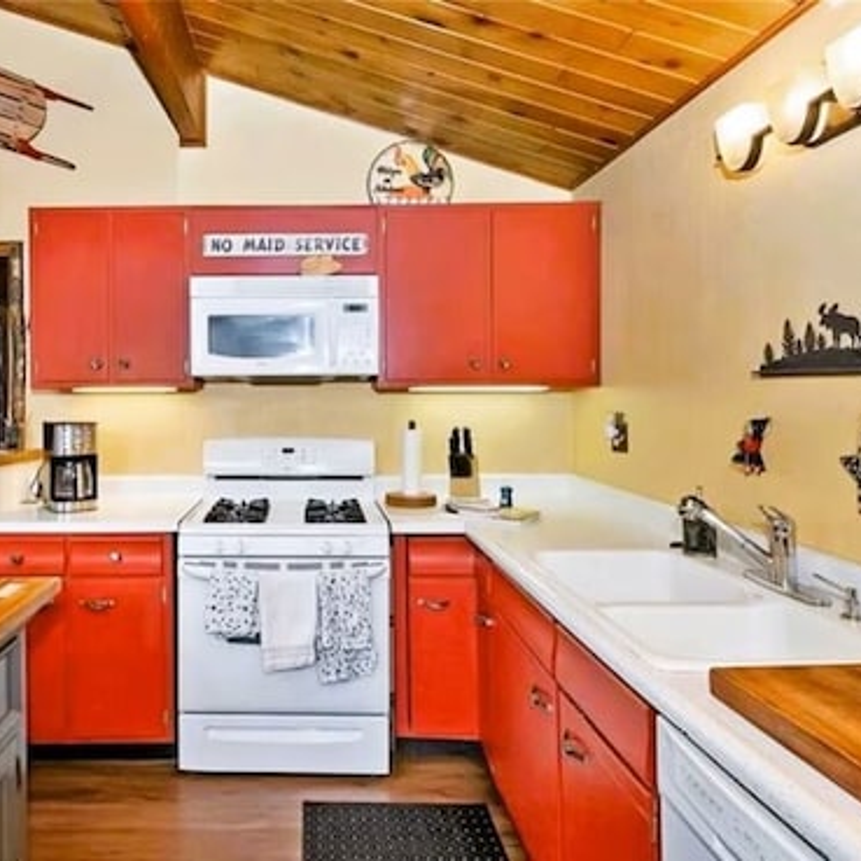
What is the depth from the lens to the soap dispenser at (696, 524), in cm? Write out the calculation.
Opposite edges: (697, 491), (694, 555)
True size parallel to the image plane ≈ 17.9 cm
Size in pixels = √((697 − 694)² + (555 − 491)²) = 64 px
Focal length ≈ 860 px
Distance = focal length × true size ÷ size in pixels = 860 × 17.9 ÷ 64 = 240.5 cm
